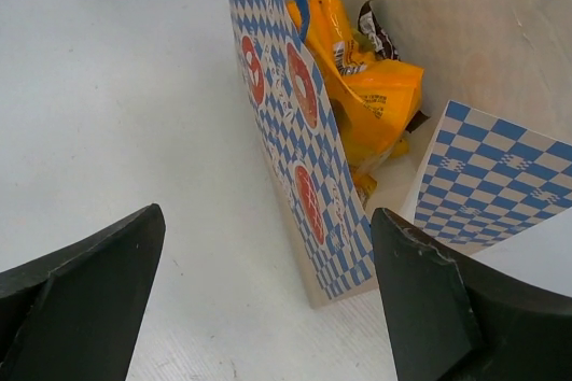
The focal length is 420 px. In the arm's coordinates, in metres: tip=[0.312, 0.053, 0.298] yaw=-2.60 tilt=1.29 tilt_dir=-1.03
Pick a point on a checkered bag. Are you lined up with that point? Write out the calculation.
Checkered bag: pixel (507, 43)
Where the gripper would land if lowered straight down: (277, 300)
Offset right in the image ≈ 0.135 m
Offset up in the image ≈ 0.120 m
Image right, in the arm's axes = (cos(yaw), sin(yaw)) = (cos(-2.60), sin(-2.60)) = (-0.857, -0.516)
Image up, in the arm's axes = (-sin(yaw), cos(yaw)) = (0.516, -0.857)
Move = offset right · image right + offset up · image up = 0.135 · (-0.857, -0.516) + 0.120 · (0.516, -0.857) = (-0.054, -0.172) m
Target = tip + move = (0.312, 0.053) + (-0.054, -0.172) = (0.258, -0.119) m
Distance to move = √((-0.054)² + (-0.172)²) = 0.180 m
Lined up (within 0.02 m)? 0.180 ≥ 0.02, so no
